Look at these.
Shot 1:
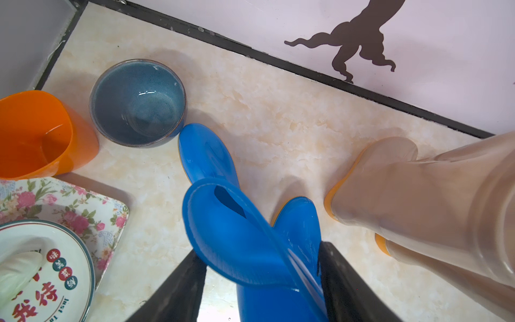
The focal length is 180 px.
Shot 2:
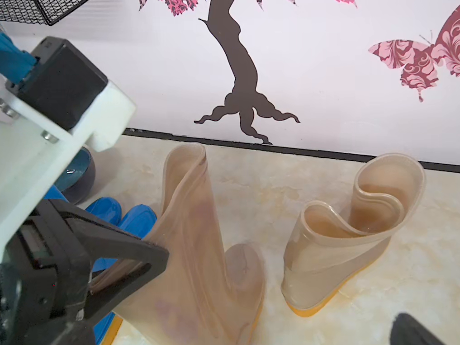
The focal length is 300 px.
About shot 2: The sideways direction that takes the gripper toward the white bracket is left.
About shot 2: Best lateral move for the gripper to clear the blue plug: right.
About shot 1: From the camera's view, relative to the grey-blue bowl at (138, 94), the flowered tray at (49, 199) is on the left.
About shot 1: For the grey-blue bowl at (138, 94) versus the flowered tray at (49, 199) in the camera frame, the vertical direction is up.
